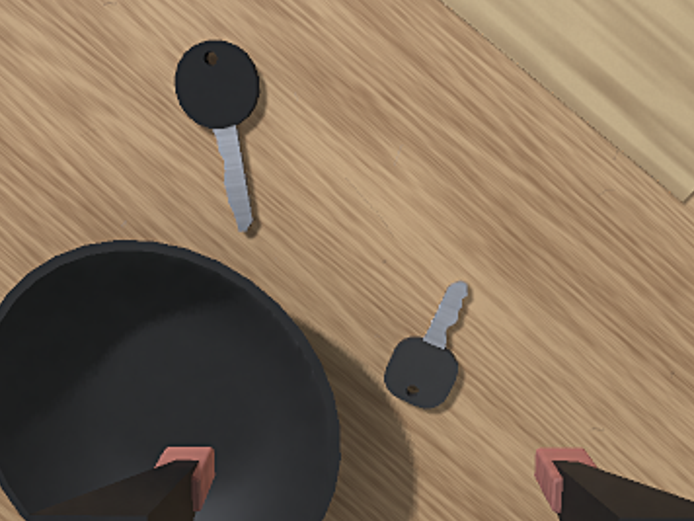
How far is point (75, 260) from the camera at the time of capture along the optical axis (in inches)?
8.34

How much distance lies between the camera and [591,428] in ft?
0.745

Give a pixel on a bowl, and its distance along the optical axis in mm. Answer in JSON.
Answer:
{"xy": [156, 381], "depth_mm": 244}

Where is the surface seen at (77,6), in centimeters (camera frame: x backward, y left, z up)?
(-22.4, 8.0, 7.5)

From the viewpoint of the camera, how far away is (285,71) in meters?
0.218

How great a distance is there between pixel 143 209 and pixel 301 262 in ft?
0.172

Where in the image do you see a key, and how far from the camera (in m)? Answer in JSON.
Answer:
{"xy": [427, 358], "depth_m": 0.227}

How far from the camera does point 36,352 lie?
23.6 cm

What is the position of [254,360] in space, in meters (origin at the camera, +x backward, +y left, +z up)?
(-0.236, 0.029, -0.032)

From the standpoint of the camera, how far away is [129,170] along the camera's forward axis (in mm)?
233

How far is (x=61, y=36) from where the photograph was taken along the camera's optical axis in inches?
8.91

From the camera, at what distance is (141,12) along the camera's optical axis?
221mm

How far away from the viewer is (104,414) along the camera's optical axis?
25.0 centimetres
